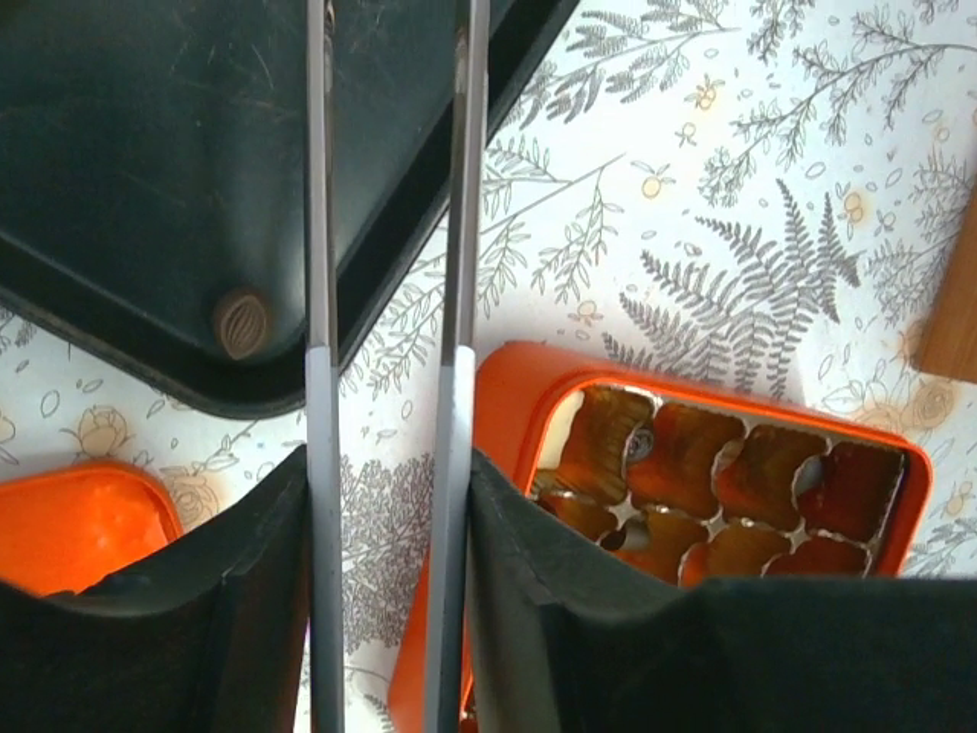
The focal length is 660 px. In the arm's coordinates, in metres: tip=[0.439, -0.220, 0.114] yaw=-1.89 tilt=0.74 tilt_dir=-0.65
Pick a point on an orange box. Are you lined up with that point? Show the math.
Orange box: pixel (533, 374)
Going straight down, the gripper lands at: (315, 375)
Offset right in the image ≈ 0.071 m
Offset up in the image ≈ 0.003 m
Image right, in the arm's axes = (cos(yaw), sin(yaw)) = (cos(-1.89), sin(-1.89)) = (-0.314, -0.949)
Image up, in the arm's axes = (-sin(yaw), cos(yaw)) = (0.949, -0.314)
Move = offset right * image right + offset up * image up = 0.071 * (-0.314, -0.949) + 0.003 * (0.949, -0.314) = (-0.019, -0.068) m
Target = tip + move = (0.439, -0.220) + (-0.019, -0.068) = (0.420, -0.288) m
Distance to move = sqrt((-0.019)^2 + (-0.068)^2) = 0.071 m
Lined up (within 0.02 m)? 0.071 >= 0.02, so no
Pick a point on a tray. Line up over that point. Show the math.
Tray: pixel (75, 164)
Going straight down, the gripper lands at: (315, 375)
Offset right in the image ≈ -0.077 m
Offset up in the image ≈ 0.075 m
Image right, in the arm's axes = (cos(yaw), sin(yaw)) = (cos(-1.89), sin(-1.89)) = (-0.314, -0.949)
Image up, in the arm's axes = (-sin(yaw), cos(yaw)) = (0.949, -0.314)
Move = offset right * image right + offset up * image up = -0.077 * (-0.314, -0.949) + 0.075 * (0.949, -0.314) = (0.095, 0.050) m
Target = tip + move = (0.439, -0.220) + (0.095, 0.050) = (0.534, -0.170) m
Distance to move = sqrt(0.095^2 + 0.050^2) = 0.107 m
Lined up before the move (within 0.02 m)? 0.107 >= 0.02, so no
